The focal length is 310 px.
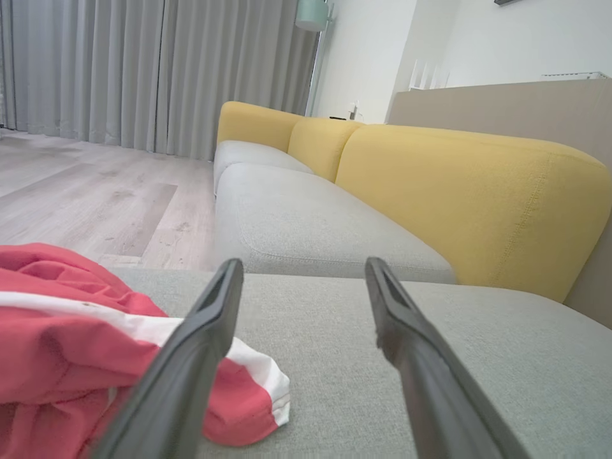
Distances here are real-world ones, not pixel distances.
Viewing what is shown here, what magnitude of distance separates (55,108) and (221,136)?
1.686 meters

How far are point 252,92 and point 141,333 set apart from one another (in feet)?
11.603

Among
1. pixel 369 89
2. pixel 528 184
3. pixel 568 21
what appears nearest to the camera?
pixel 528 184

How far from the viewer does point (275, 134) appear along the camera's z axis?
2.716m

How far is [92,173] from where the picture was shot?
2.058m

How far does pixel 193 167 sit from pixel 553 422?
3.032 metres

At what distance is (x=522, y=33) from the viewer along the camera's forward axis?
1392 millimetres

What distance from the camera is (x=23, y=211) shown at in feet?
4.240

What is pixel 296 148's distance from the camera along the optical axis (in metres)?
2.511

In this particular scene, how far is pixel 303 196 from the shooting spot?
101.5 cm

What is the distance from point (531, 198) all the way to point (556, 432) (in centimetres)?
58.4

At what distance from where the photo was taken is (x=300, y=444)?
19.9 centimetres

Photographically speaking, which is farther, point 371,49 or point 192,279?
point 371,49

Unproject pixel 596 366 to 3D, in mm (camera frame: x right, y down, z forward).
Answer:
(366, 173, 374)

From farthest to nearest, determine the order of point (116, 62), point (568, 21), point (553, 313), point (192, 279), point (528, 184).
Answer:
point (116, 62) → point (568, 21) → point (528, 184) → point (553, 313) → point (192, 279)

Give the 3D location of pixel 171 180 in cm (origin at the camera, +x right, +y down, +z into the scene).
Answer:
(-98.7, -35.8, 230.4)

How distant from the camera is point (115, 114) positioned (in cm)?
304.9

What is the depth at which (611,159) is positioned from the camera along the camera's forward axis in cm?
79.7

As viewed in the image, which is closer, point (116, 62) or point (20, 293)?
point (20, 293)

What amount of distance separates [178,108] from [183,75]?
0.314 metres

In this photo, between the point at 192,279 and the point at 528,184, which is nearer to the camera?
the point at 192,279

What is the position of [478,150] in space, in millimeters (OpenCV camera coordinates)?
(470, -216, 857)

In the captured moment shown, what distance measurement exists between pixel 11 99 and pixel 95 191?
6.846ft
